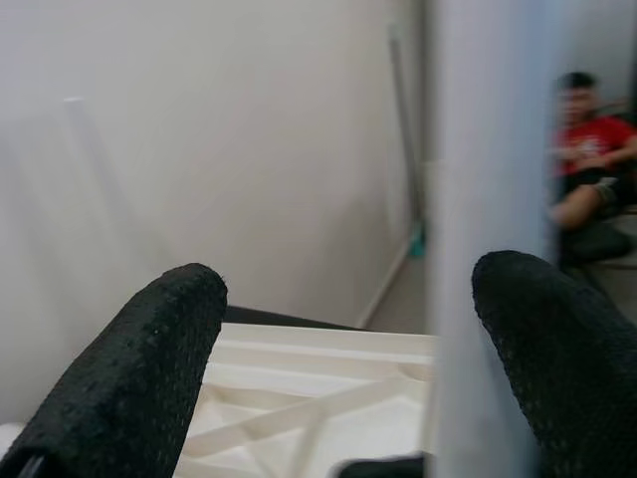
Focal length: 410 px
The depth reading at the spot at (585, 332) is 67 mm.
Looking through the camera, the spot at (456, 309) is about 103 mm away.
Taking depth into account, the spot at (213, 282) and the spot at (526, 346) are 67 mm apart.
